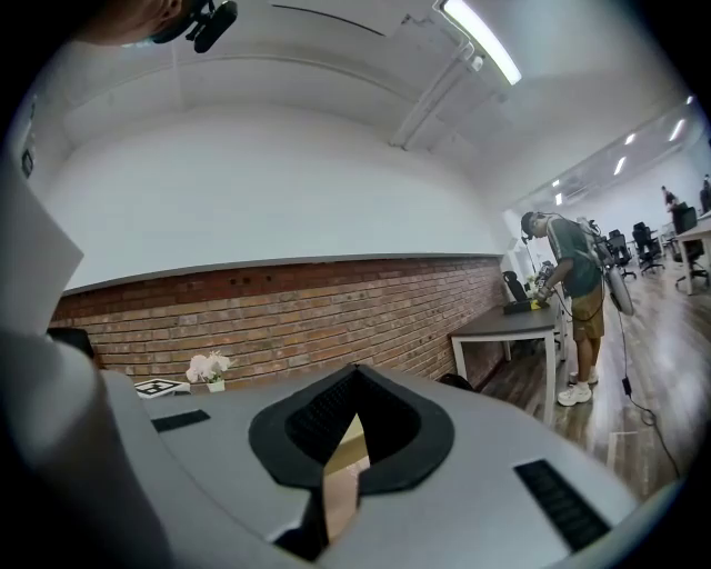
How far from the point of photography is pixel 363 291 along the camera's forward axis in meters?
1.10

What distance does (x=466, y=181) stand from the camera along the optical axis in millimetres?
2226

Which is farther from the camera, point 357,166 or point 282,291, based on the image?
point 357,166

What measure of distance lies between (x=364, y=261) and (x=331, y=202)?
0.45 metres

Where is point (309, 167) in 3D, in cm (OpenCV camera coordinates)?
(-33.9, -81.9, 103.1)

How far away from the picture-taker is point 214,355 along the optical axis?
1.401 ft

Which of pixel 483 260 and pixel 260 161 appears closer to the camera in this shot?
pixel 260 161

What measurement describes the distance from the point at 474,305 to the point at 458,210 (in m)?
1.11

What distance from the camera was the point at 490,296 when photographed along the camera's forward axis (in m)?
1.83

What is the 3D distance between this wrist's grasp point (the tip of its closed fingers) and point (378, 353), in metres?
1.00

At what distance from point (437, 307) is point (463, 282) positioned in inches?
22.39

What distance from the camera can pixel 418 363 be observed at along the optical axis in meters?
1.12

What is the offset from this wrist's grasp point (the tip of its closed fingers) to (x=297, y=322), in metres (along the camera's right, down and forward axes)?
(-0.322, 0.168, 0.772)

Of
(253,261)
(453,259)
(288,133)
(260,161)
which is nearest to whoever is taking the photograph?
(253,261)

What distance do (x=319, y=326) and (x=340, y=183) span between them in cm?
97.5

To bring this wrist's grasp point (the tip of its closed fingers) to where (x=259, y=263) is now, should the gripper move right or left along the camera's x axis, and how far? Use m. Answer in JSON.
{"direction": "left", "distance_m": 0.496}

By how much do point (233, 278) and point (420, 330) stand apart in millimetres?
1280

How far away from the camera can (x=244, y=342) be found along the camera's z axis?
0.74 metres

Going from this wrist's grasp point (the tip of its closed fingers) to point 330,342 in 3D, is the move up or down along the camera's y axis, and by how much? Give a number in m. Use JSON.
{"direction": "down", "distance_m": 0.291}

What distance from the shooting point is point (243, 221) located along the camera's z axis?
0.77 meters

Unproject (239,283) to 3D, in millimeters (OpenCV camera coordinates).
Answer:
(-638, 7, 802)

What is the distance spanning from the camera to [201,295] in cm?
69.9

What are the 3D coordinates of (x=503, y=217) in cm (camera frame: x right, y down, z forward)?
(239.1, -106.7, 212.1)

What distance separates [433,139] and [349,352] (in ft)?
9.23

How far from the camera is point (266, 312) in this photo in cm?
82.5

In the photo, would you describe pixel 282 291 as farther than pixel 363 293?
No

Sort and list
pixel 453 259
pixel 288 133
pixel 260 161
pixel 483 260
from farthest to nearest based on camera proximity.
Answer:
1. pixel 483 260
2. pixel 453 259
3. pixel 288 133
4. pixel 260 161
